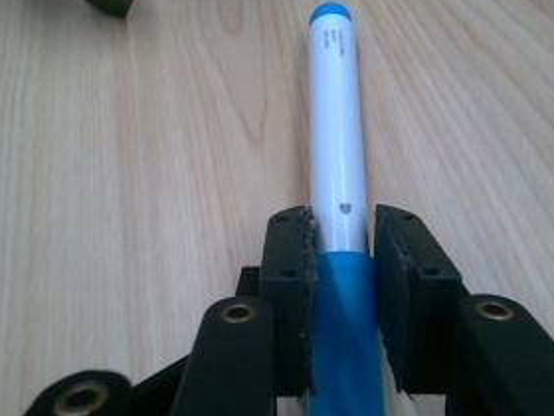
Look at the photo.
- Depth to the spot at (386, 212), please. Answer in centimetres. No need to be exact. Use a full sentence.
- The scene depth at the spot at (386, 212) is 9 centimetres.
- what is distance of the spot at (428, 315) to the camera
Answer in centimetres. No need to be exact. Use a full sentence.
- From the viewpoint of this photo, the spot at (428, 315) is 7 centimetres away.
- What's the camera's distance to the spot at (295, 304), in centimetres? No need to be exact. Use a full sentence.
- The distance from the camera to the spot at (295, 304) is 7 centimetres.
